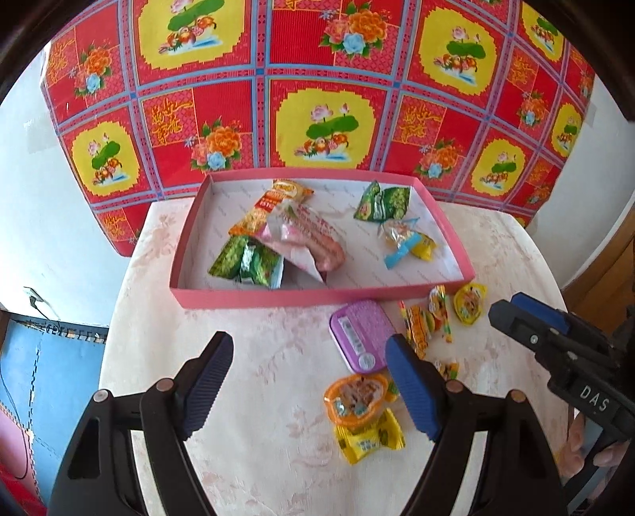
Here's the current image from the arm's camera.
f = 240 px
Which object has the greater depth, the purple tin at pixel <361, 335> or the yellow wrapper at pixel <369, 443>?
the purple tin
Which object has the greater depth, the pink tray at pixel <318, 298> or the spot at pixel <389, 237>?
the spot at pixel <389, 237>
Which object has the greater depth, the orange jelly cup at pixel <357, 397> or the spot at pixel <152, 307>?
the spot at pixel <152, 307>
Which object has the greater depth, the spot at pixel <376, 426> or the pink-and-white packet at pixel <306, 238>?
the pink-and-white packet at pixel <306, 238>
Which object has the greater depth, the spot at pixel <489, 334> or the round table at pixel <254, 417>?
the spot at pixel <489, 334>
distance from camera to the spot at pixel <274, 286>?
183 mm
